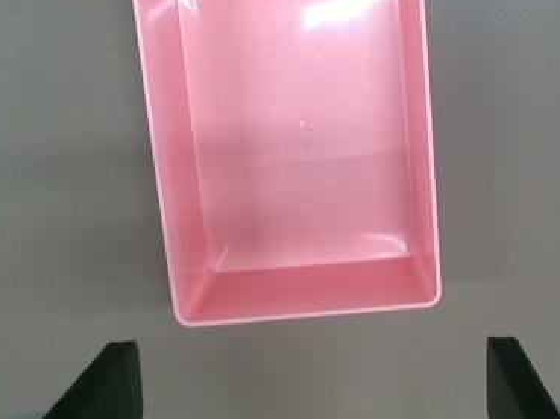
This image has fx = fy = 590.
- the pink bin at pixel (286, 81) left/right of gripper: left
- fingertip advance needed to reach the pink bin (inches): 17.3
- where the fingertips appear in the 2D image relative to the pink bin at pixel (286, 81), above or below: below
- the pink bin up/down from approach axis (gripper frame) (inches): up 2.4
